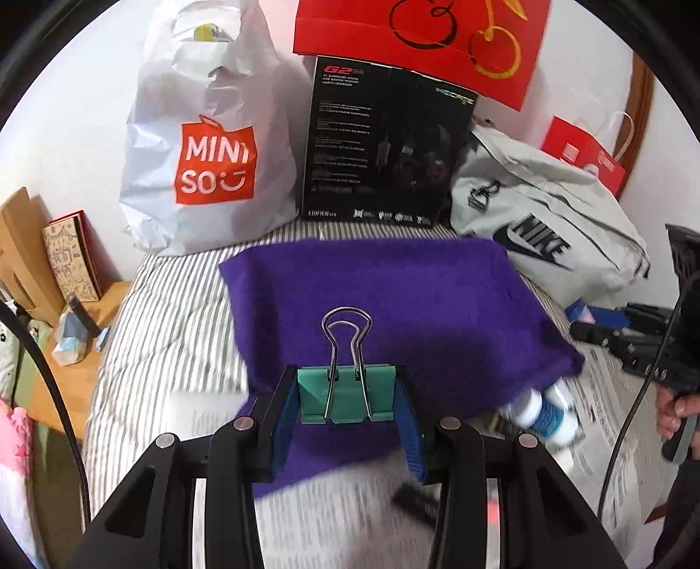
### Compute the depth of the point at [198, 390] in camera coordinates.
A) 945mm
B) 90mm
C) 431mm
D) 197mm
D

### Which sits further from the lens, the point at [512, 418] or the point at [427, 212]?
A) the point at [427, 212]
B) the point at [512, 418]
A

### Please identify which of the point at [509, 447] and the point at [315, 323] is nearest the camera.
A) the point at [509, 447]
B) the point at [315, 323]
A

